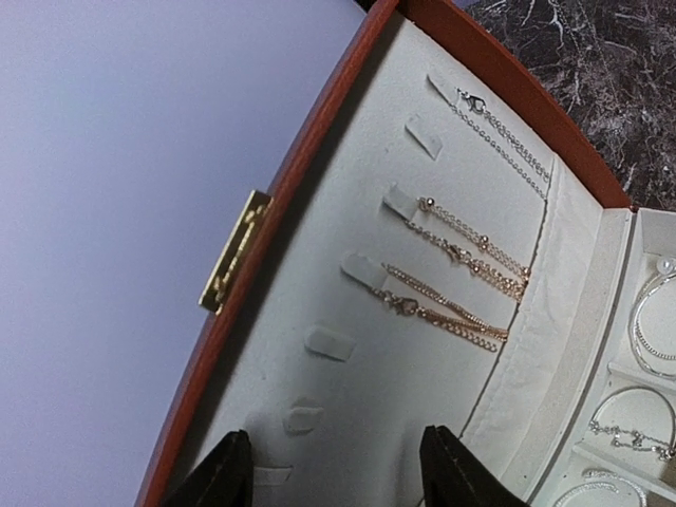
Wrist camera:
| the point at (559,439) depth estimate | 0.139 m |
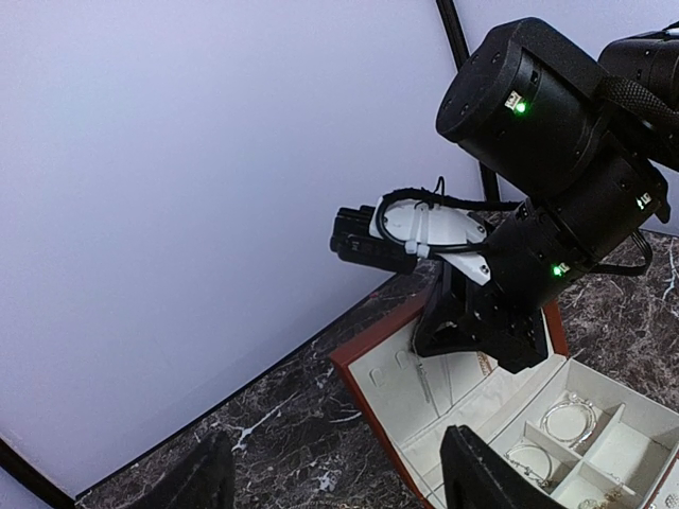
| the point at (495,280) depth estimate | 0.193 m |
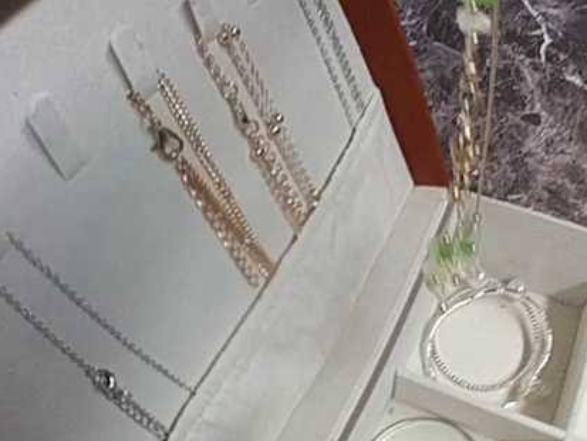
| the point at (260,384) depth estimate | 0.149 m |
